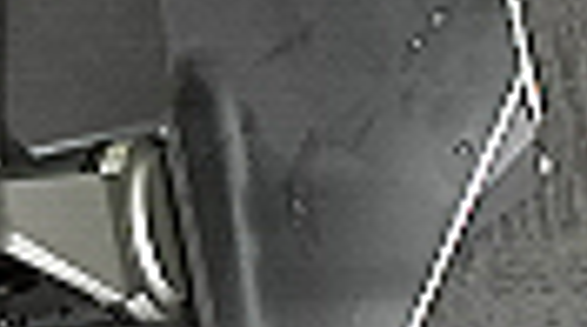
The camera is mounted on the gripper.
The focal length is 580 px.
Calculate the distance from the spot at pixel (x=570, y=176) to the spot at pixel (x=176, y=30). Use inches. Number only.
18.0

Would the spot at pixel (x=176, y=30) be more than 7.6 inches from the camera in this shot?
yes

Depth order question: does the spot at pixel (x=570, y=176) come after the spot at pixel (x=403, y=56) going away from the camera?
yes

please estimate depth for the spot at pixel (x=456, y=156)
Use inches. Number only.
15.4

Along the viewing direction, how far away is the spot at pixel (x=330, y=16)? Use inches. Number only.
16.2

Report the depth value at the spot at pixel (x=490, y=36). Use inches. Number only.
15.5

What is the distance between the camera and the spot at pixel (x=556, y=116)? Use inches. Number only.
26.1

